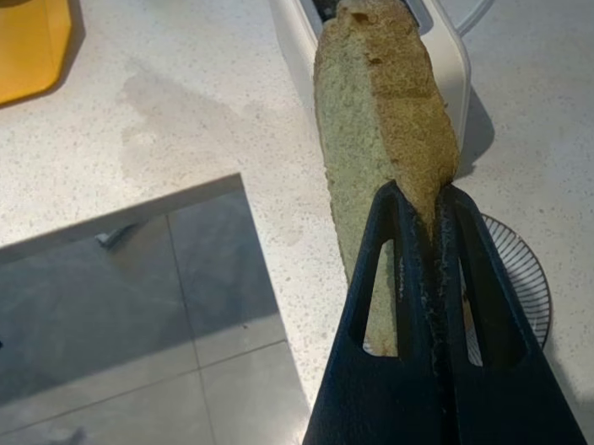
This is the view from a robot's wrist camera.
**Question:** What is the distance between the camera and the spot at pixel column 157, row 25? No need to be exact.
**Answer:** Roughly 68 centimeters.

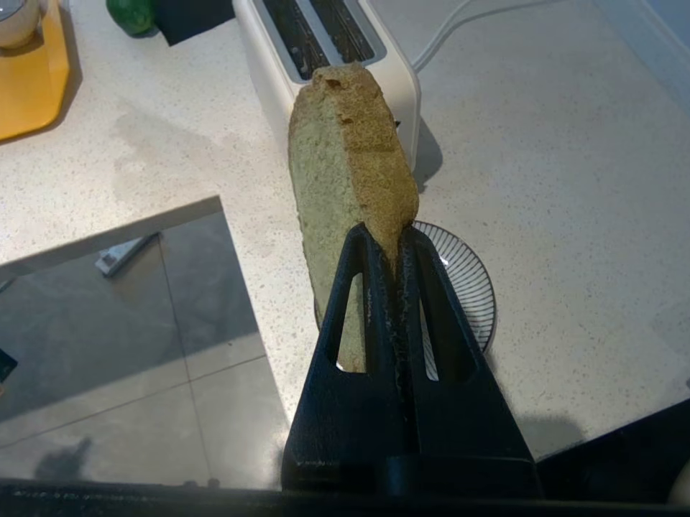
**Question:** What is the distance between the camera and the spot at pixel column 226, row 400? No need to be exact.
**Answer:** Roughly 126 centimeters.

